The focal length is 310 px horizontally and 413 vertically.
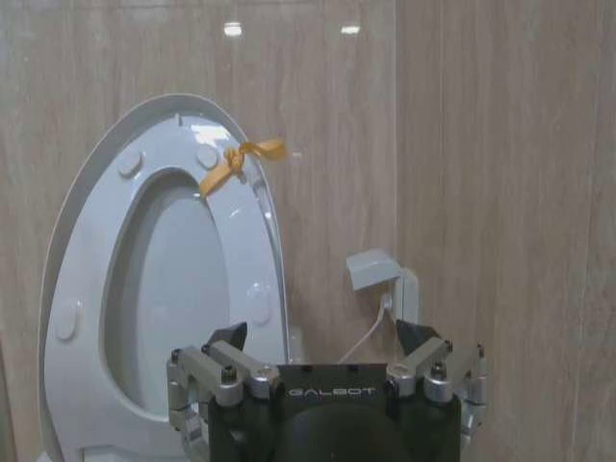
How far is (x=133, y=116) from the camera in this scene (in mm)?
526

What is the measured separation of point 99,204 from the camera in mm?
497

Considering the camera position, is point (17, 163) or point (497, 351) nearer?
point (497, 351)

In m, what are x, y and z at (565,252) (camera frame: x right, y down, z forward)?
(0.238, 0.010, 0.286)

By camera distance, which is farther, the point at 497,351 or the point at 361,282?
the point at 361,282

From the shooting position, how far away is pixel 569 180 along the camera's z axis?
283mm

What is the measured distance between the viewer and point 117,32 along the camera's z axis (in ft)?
2.313

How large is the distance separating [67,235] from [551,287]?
0.657 meters

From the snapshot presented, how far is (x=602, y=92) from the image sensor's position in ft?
0.835

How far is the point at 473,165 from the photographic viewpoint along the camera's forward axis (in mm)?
434

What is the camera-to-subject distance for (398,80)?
71.3 cm

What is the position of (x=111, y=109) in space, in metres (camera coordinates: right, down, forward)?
(-0.459, -0.222, 0.709)

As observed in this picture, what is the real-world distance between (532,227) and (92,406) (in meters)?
0.609

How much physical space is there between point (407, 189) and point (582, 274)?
0.419 m

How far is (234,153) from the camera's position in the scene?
480 mm

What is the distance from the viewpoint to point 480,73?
1.358 ft

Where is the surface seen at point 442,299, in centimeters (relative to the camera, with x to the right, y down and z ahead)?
(22.3, 7.9, 52.3)

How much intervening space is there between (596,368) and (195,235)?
0.508 m

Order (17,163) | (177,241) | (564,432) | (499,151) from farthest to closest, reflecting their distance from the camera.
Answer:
1. (17,163)
2. (177,241)
3. (499,151)
4. (564,432)

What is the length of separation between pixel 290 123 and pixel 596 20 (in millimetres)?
564

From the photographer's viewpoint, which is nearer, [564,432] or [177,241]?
[564,432]

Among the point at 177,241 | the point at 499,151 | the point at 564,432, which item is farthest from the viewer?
the point at 177,241

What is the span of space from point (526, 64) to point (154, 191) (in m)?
0.530
